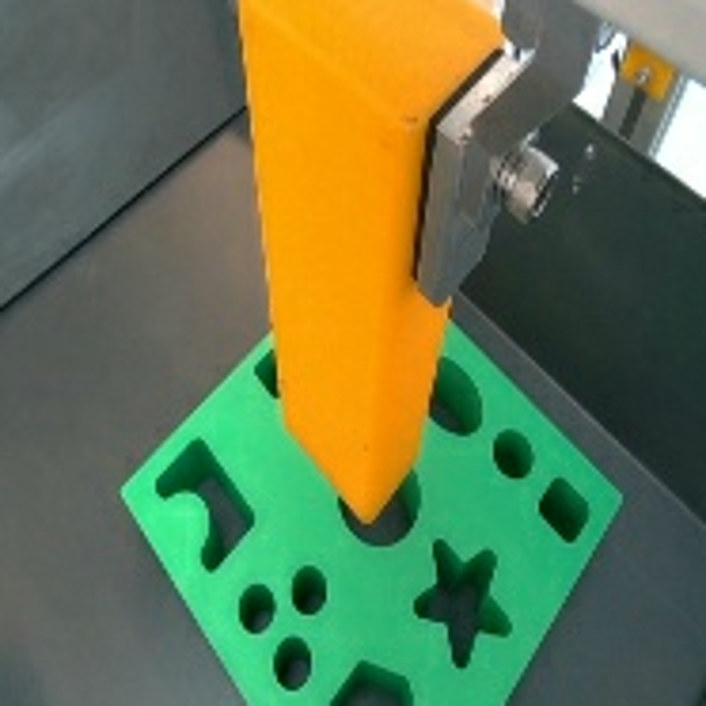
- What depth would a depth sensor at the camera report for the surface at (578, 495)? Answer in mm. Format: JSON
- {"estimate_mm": 387}
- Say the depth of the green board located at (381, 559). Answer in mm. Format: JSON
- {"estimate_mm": 365}
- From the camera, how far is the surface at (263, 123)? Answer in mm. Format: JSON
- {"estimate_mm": 141}
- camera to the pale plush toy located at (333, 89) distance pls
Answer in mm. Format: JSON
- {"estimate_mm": null}
